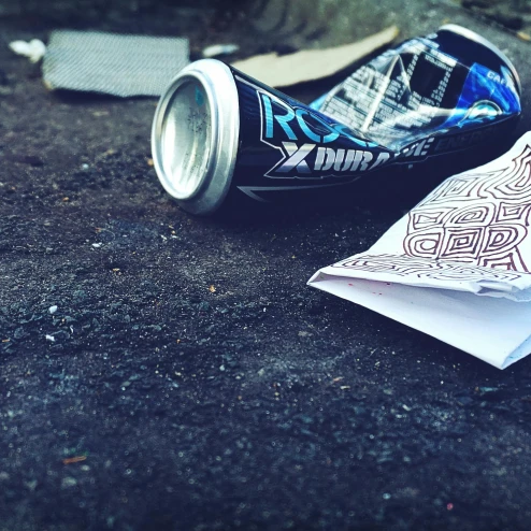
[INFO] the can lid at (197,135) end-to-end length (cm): 5.5
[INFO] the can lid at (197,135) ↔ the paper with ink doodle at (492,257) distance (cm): 11.5
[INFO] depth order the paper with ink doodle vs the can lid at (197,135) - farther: can lid
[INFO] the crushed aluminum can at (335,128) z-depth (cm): 32.1
